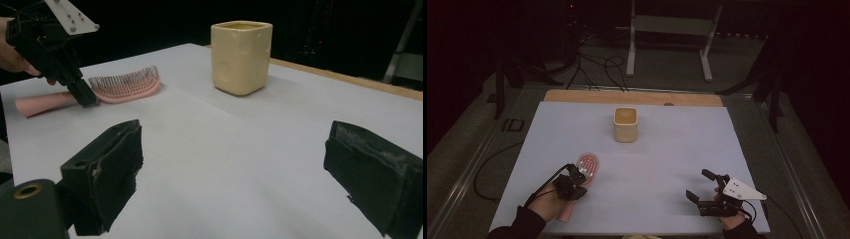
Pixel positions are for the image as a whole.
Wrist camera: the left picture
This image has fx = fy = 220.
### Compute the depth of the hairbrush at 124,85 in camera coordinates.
About 40.4 cm from the camera.

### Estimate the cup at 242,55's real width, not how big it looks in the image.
Best guess: 9.6 cm.

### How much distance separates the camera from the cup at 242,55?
The depth is 32.9 cm.

